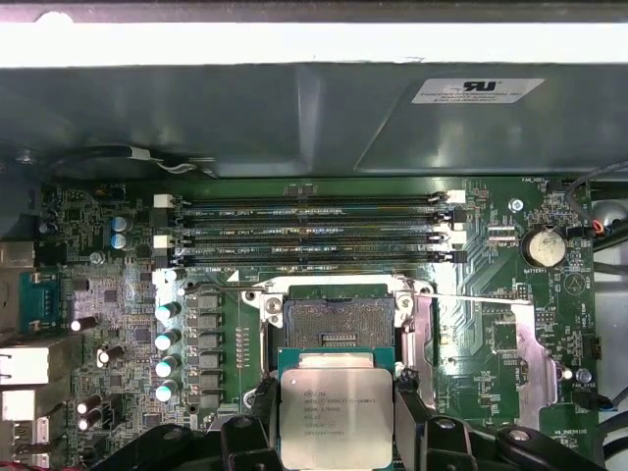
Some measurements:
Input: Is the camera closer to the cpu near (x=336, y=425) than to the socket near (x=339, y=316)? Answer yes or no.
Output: Yes.
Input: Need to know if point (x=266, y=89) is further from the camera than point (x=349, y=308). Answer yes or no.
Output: No.
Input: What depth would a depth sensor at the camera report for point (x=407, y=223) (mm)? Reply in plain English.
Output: The distance between the camera and point (x=407, y=223) comes out to 209 millimetres.
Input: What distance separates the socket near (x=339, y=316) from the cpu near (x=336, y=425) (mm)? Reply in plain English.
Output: The cpu near (x=336, y=425) lies at a distance from the socket near (x=339, y=316) of about 67 millimetres.
